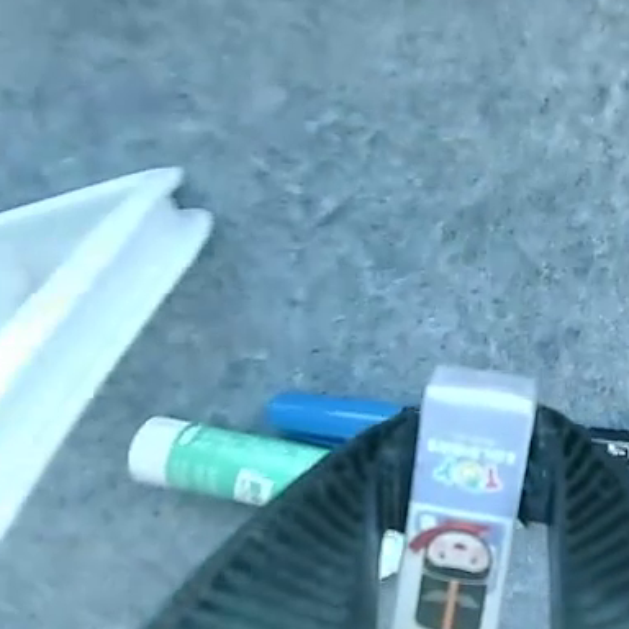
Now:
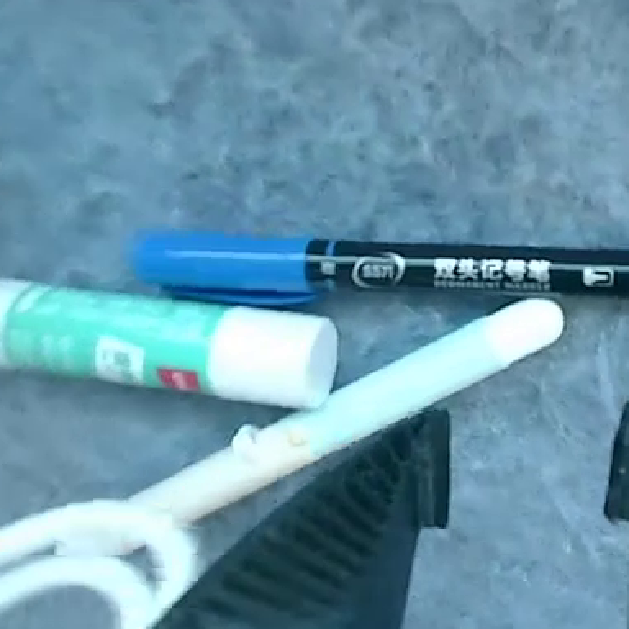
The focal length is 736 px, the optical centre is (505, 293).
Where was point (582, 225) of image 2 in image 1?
[607, 409]
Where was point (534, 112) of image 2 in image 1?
[575, 324]
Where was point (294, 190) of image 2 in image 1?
[390, 366]
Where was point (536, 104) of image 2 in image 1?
[576, 318]
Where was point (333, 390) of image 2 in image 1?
hidden
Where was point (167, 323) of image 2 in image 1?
[290, 461]
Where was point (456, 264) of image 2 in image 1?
hidden
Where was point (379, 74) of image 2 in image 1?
[460, 289]
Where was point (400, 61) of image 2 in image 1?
[476, 281]
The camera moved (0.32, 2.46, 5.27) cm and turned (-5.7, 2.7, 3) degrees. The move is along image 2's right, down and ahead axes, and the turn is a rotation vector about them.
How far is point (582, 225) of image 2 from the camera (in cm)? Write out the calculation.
Match in image 1: (607, 409)
Lens distortion: small
Corrected for the turn = (607, 409) rotated by (5.7, -2.7, -3) degrees = (575, 330)
Parallax in y = 330 − 225 = 105 px
Pixels from centre = 330 − 293 = 37 px
Depth = (focal length × move down − pixels from centre × move ahead) ÷ parallax = (736 × 2.46 − 37 × 5.27) ÷ 105 = (1810.56 − 194.99) ÷ 105 = 1615.57 ÷ 105 = 15.4 cm
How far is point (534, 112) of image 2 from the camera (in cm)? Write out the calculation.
Match in image 1: (575, 324)
Lens distortion: small
Corrected for the turn = (575, 324) rotated by (5.7, -2.7, -3) degrees = (540, 248)
Parallax in y = 248 − 112 = 136 px
Pixels from centre = 248 − 293 = -45 px
Depth = (focal length × move down − pixels from centre × move ahead) ÷ parallax = (736 × 2.46 − (-45) × 5.27) ÷ 136 = (1810.56 − (-237.15)) ÷ 136 = 2047.71 ÷ 136 = 15.1 cm
